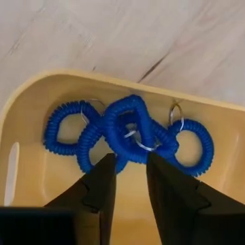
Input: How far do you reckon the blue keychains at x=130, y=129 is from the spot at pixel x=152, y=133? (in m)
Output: 0.019 meters
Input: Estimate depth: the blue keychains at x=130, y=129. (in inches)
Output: 7.3 inches
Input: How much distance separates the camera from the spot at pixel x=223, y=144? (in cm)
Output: 21.4 centimeters
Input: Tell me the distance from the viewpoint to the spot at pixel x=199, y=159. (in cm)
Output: 21.4 centimeters
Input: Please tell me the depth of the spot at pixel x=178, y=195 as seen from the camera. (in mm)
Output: 66 millimeters
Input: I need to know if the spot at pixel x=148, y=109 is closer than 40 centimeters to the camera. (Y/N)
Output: Y
